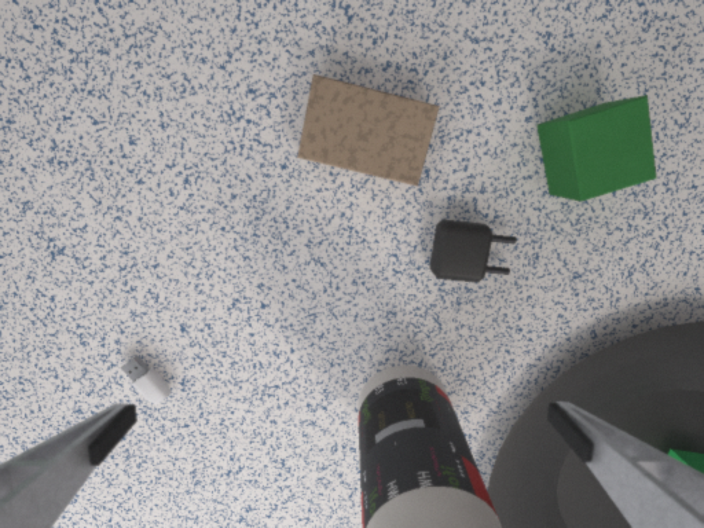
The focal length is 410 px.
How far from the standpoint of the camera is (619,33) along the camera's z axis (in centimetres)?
21.9

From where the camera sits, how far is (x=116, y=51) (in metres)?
0.219

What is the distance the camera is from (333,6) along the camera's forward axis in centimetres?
21.4

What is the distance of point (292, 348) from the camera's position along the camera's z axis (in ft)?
0.875

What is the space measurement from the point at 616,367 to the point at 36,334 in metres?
0.371

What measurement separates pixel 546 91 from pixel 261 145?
0.161 meters

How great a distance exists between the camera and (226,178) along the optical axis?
9.33 inches

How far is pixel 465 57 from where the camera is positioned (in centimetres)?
22.1

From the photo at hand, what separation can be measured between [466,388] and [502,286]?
74mm

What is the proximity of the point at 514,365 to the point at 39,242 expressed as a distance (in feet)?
1.011

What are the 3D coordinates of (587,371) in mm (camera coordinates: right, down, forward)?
(149, 68, 258)

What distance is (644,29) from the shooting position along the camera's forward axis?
8.59 inches

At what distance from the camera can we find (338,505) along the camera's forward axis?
0.988 ft

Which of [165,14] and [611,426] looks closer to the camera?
[611,426]

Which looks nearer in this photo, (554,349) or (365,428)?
(365,428)

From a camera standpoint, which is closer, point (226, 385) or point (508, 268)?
point (508, 268)

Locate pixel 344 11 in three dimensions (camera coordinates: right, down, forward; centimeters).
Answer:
(-0.4, -13.2, 21.5)
